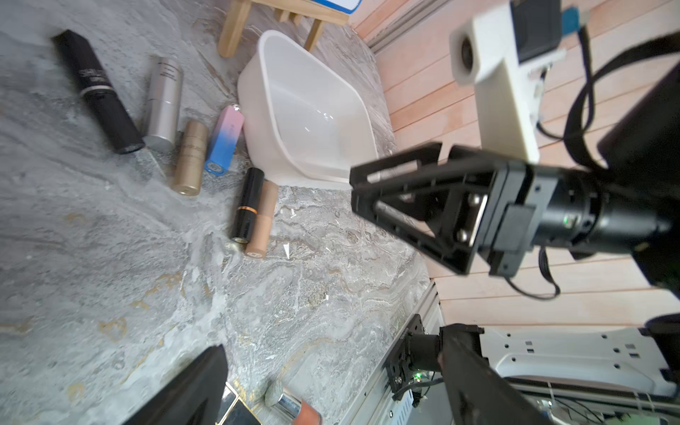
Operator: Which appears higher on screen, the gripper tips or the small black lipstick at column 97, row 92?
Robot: In the picture, the small black lipstick at column 97, row 92 appears higher than the gripper tips.
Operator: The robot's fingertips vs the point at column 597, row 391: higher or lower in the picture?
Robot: The robot's fingertips are higher in the picture.
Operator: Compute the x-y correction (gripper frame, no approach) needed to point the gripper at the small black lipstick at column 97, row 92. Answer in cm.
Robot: Go 16.4 centimeters to the left and 8.6 centimeters up.
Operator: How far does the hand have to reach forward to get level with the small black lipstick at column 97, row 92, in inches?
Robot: It's 4.8 inches.
